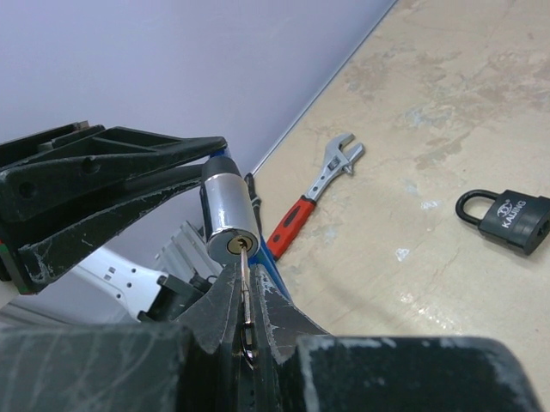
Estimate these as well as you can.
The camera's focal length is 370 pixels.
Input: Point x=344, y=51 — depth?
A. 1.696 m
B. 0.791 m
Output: B.
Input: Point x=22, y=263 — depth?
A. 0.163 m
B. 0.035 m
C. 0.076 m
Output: A.
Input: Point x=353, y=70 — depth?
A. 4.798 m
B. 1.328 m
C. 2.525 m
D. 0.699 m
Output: D.
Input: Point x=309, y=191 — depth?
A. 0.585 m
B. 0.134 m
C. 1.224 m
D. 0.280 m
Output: A.
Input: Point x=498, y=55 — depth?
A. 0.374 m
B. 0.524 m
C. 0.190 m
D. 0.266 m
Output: B.
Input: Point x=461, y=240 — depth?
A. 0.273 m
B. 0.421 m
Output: B.
